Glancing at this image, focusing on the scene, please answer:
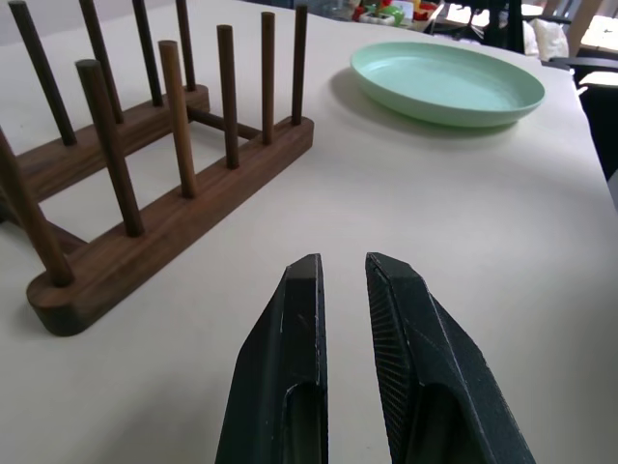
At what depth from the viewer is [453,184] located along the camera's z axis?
273 millimetres

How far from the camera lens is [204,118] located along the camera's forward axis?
11.76 inches

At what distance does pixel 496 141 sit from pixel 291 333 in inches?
12.86

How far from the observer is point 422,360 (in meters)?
0.06

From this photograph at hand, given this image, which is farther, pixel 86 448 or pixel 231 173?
pixel 231 173

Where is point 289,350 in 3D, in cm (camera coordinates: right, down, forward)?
(-0.3, 2.0, 6.5)

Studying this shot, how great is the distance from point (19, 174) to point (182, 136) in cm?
7.5

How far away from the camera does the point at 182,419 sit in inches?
5.38

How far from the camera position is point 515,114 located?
0.33 metres

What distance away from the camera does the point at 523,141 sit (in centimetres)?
33.6

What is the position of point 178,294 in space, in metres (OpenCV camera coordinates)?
(-0.063, 0.029, 0.181)

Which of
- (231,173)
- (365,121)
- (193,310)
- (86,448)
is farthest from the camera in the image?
(365,121)

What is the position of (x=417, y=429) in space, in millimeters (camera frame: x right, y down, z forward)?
(18, 33, 63)

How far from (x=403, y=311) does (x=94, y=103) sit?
13.6cm

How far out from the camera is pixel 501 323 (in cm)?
18.3

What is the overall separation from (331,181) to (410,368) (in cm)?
21.0

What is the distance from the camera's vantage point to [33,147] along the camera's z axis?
26.1 centimetres

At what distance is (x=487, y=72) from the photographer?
432 mm

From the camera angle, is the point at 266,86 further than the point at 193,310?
Yes

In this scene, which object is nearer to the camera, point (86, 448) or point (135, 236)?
point (86, 448)

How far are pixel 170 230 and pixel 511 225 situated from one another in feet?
0.67

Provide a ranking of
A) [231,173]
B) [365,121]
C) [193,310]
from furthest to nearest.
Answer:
[365,121] > [231,173] > [193,310]

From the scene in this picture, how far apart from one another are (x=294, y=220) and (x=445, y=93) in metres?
0.27
